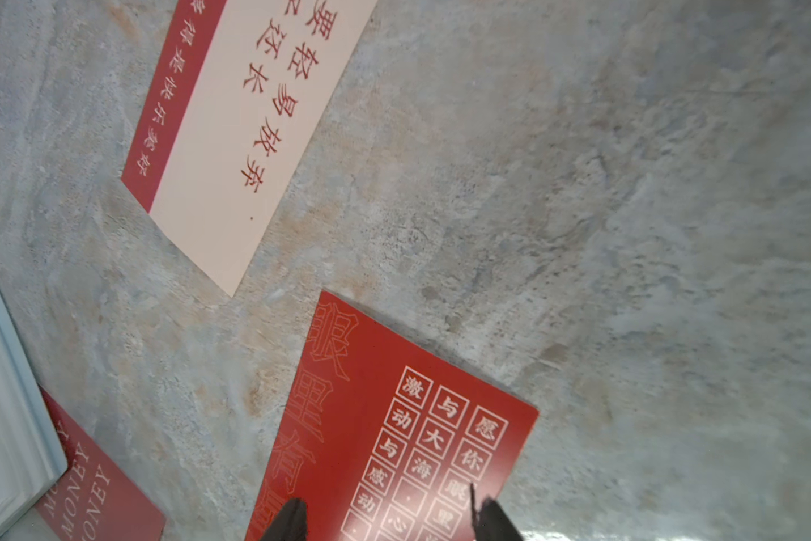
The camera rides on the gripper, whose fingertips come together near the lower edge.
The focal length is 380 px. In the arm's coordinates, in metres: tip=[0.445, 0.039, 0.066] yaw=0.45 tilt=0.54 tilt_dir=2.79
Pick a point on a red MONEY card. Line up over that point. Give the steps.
Red MONEY card: at (396, 431)
Where the gripper would land: (456, 433)
Offset right in the image: about -0.025 m
Offset up in the image: about -0.003 m
Image right, in the arm's axes = (cos(yaw), sin(yaw)) = (cos(0.45), sin(0.45)) = (0.900, 0.435)
Image up, in the arm's axes = (-sin(yaw), cos(yaw)) = (-0.435, 0.900)
Move = offset right * image right + offset up * image up = -0.025 * (0.900, 0.435) + (-0.003) * (-0.435, 0.900) = (-0.021, -0.014) m
New position = tip + move = (0.445, 0.039) + (-0.021, -0.014) = (0.424, 0.025) m
Distance to move = sqrt((-0.021)^2 + (-0.014)^2) = 0.025 m
Lined up before the move (within 0.02 m)? 0.025 >= 0.02, so no
